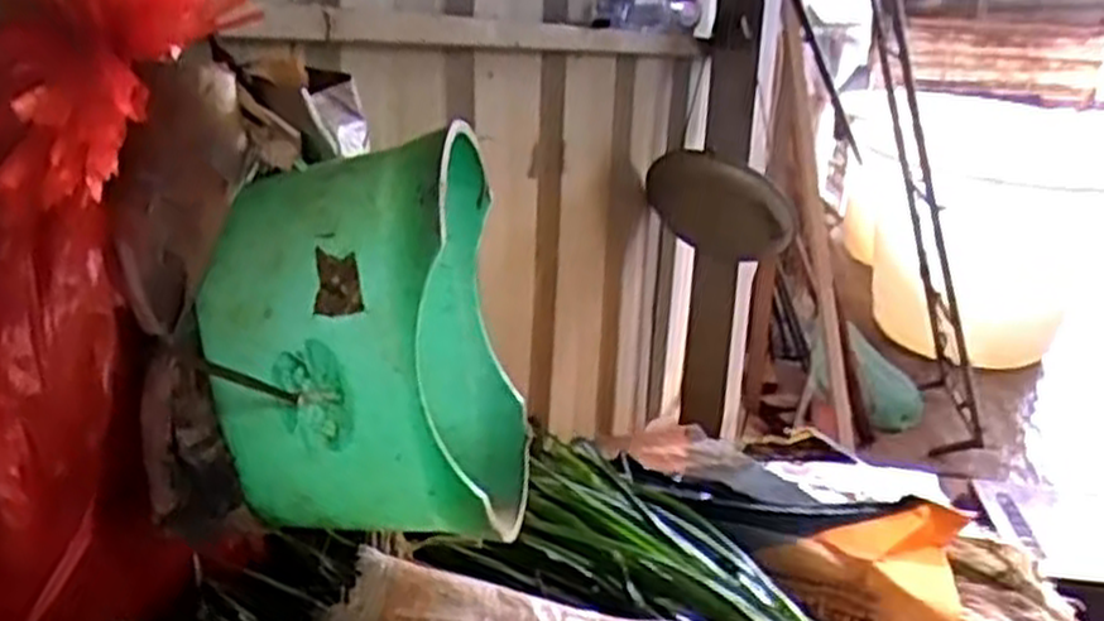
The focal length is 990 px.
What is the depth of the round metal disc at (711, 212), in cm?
157.9
